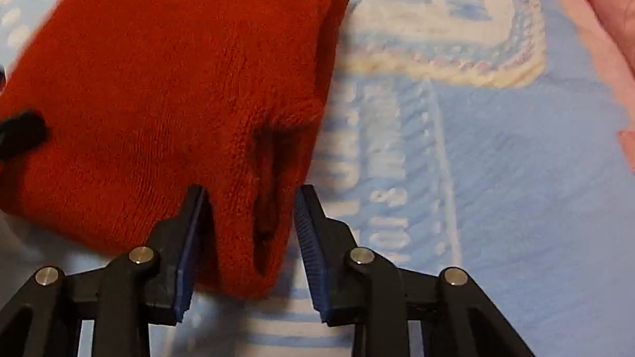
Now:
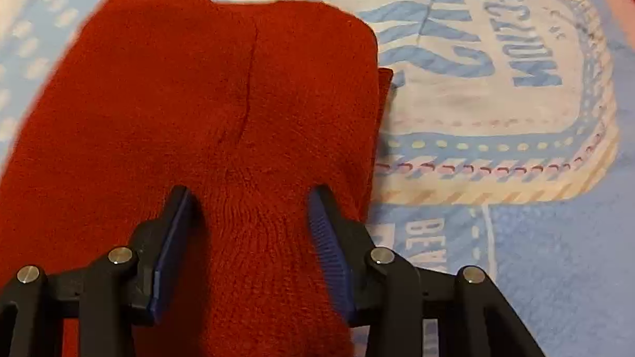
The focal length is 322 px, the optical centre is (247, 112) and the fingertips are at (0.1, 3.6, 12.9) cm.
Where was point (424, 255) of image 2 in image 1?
[380, 101]
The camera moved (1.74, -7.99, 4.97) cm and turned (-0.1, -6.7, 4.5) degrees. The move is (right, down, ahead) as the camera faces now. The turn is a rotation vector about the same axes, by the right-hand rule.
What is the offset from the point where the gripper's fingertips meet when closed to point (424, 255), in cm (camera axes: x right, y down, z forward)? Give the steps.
Match in image 1: (380, 101)
Lens distortion: too large to triangulate
Estimated depth ≈ 12.2 cm
Right of the camera ≈ 8.2 cm
Down from the camera ≈ 6.6 cm
Offset = (right, down, depth) - fingertips = (8.2, 6.6, 12.2) - (0.1, 3.6, 12.9) = (8.1, 3.0, -0.7) cm
Between the fingers? no
